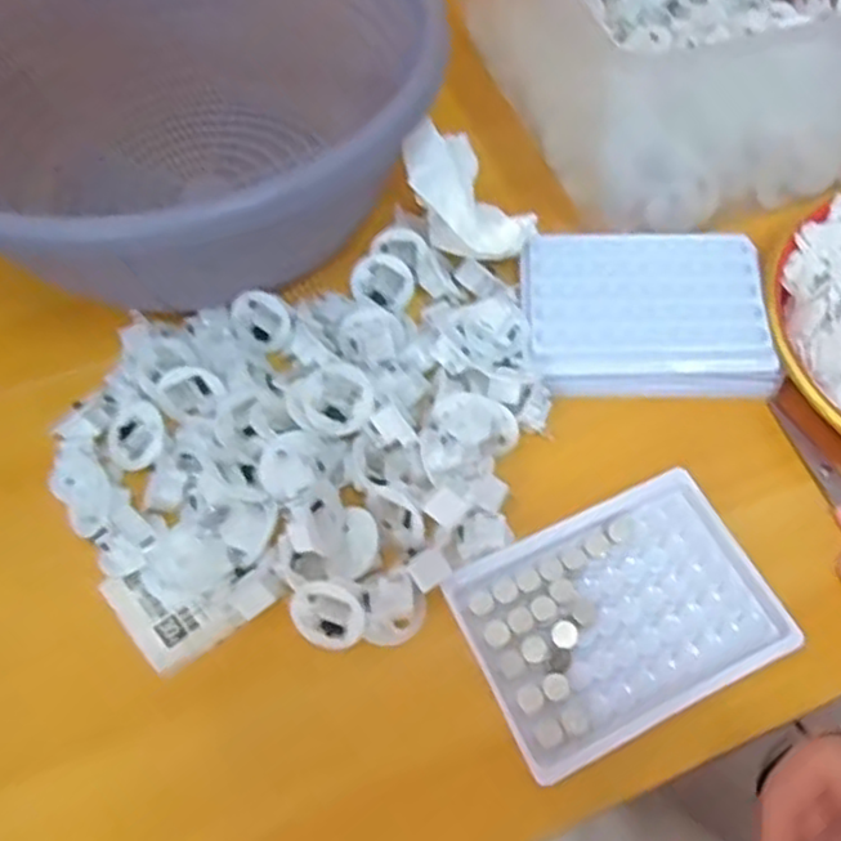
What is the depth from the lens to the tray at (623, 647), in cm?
36.8
